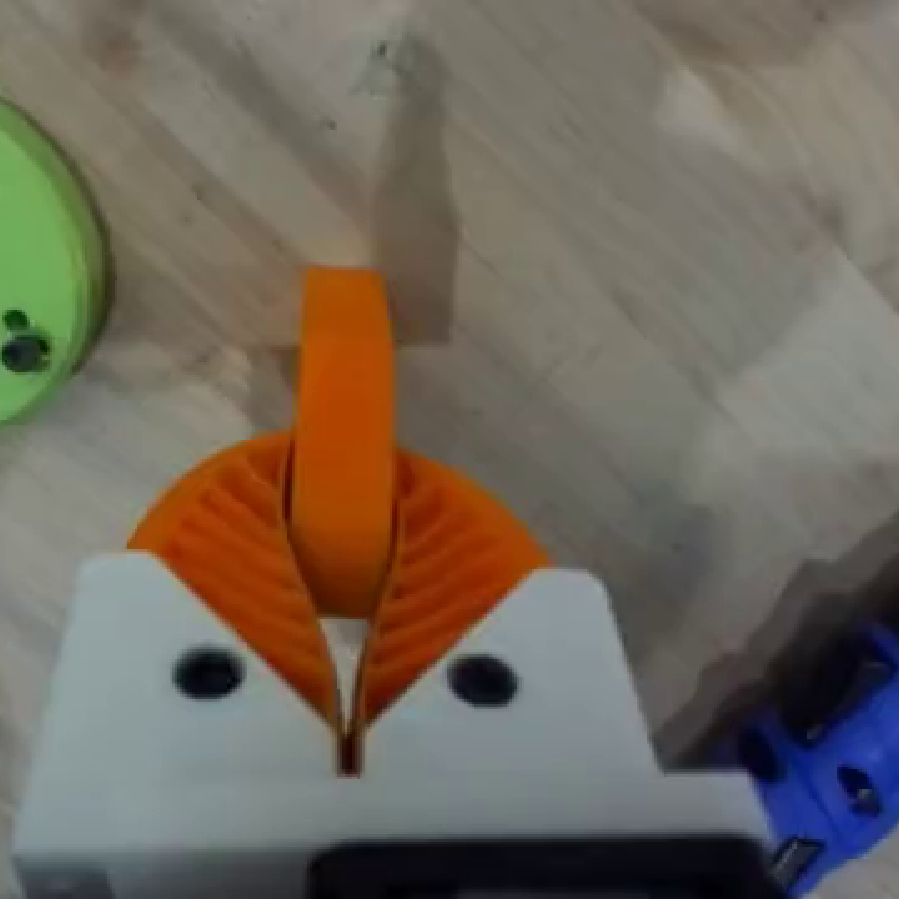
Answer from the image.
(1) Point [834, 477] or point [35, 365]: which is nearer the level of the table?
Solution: point [834, 477]
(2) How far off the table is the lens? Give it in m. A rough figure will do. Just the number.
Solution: 0.22
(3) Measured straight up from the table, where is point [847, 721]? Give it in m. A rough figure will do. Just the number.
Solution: 0.03
